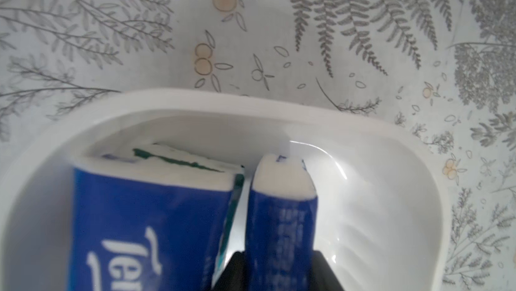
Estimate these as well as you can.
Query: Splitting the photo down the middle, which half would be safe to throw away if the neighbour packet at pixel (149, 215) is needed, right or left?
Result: right
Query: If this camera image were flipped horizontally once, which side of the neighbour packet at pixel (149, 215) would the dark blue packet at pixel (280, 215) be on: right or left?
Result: left
